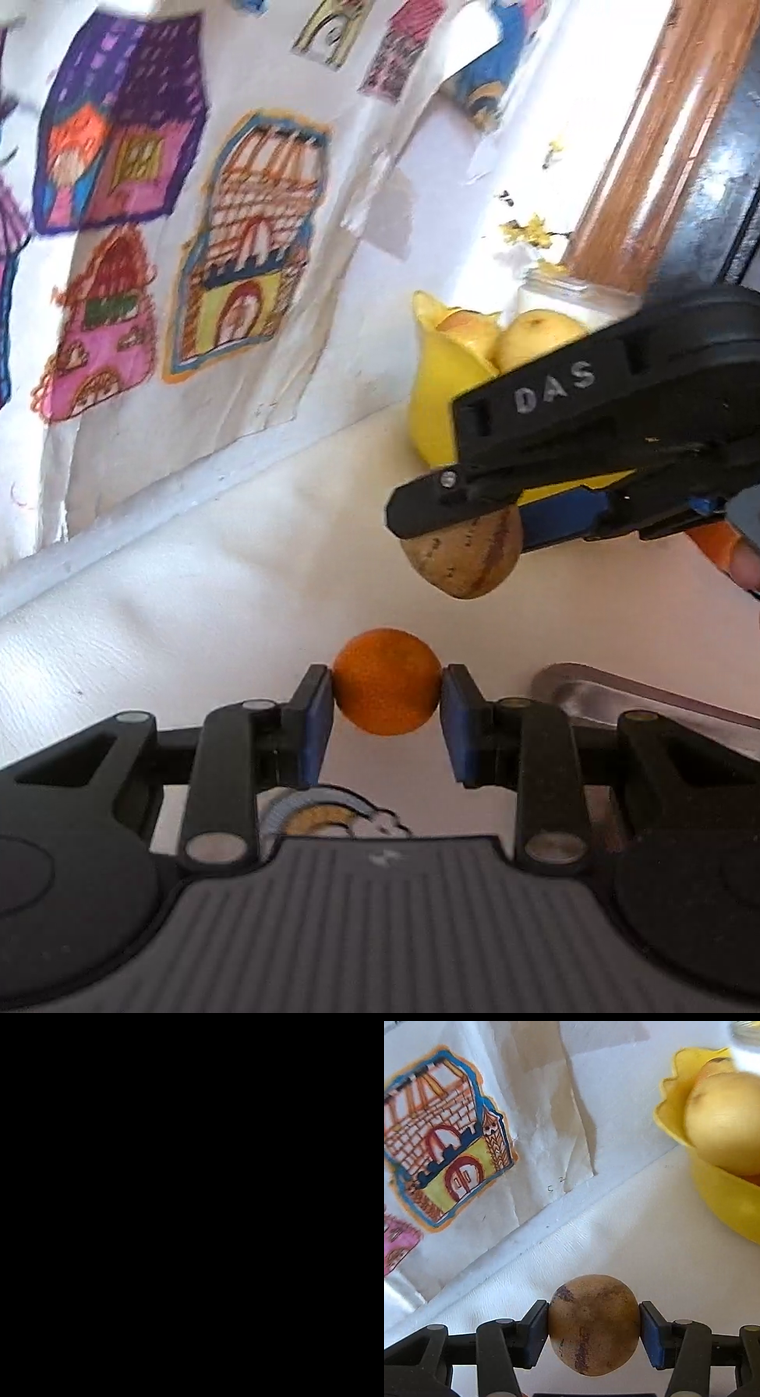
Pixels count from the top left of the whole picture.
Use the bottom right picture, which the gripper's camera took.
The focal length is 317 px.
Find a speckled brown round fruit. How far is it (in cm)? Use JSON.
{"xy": [594, 1337], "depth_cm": 12.1}
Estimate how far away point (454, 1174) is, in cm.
18.8
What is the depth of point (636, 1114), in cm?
26.3
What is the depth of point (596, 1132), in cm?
25.1
